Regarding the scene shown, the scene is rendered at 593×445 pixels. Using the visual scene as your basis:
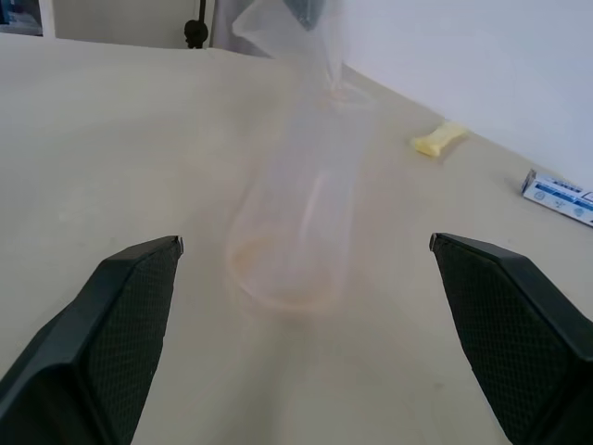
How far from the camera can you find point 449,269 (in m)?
0.094

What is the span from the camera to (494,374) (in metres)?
0.072

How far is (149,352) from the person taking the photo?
0.250ft

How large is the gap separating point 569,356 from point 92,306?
7.8 centimetres

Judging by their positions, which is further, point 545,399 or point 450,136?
point 450,136

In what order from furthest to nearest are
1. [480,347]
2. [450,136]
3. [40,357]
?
[450,136] → [480,347] → [40,357]

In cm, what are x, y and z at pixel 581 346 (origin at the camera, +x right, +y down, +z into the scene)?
(4.5, 1.9, 5.6)

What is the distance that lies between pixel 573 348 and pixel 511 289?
0.046 feet

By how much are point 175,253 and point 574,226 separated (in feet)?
1.899

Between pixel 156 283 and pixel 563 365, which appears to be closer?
pixel 563 365

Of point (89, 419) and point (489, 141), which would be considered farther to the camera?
point (489, 141)

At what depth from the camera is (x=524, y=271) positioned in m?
0.071

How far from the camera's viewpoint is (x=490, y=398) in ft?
0.241

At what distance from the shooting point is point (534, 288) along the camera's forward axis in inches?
2.61

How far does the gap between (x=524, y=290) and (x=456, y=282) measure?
2.4 centimetres

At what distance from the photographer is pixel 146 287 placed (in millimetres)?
76

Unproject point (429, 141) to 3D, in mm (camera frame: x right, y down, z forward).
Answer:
(217, -126, 571)

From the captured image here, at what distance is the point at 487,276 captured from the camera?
75 millimetres

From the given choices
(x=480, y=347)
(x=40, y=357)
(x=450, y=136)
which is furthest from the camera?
(x=450, y=136)

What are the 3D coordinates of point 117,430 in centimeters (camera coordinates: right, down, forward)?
(-3.0, 3.7, 6.3)

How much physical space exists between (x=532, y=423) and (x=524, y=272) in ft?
0.087

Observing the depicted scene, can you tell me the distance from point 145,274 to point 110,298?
0.51 inches

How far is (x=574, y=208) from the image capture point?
51.0 centimetres
